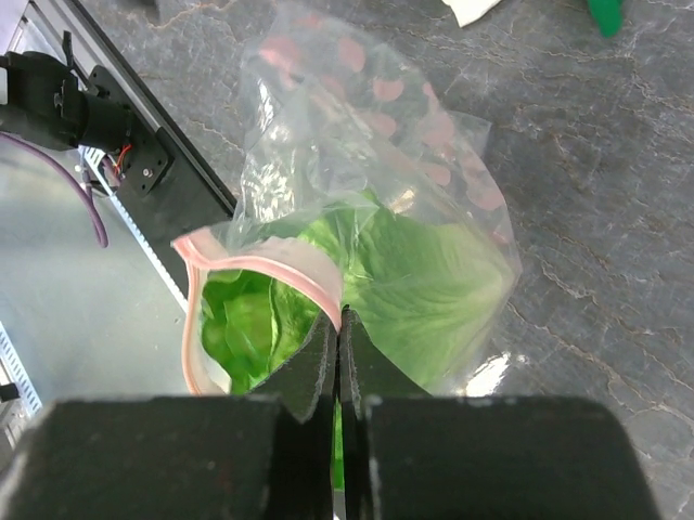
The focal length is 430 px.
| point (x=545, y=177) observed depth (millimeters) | 336 |
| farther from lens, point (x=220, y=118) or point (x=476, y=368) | point (x=220, y=118) |
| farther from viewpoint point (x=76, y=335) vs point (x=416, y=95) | point (x=76, y=335) |
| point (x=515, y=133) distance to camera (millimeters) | 345 |
